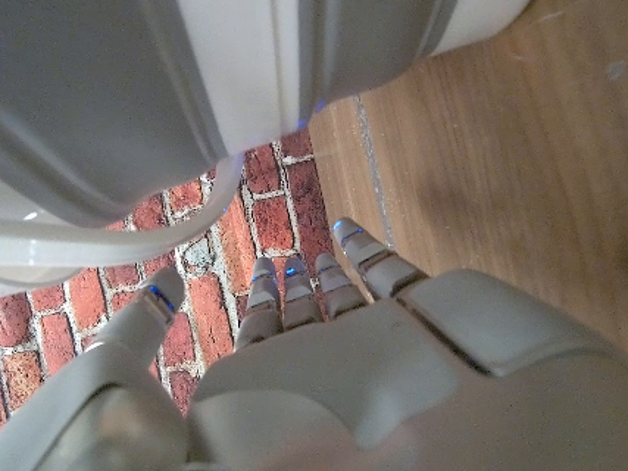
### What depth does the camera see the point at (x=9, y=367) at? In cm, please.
46.5 cm

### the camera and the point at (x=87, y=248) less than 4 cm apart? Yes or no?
no

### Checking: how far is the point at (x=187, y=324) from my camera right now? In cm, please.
52.5 cm

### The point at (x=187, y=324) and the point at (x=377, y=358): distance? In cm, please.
52.5 cm

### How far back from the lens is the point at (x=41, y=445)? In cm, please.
4.8 cm

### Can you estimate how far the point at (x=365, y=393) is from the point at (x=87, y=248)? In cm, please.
7.0 cm

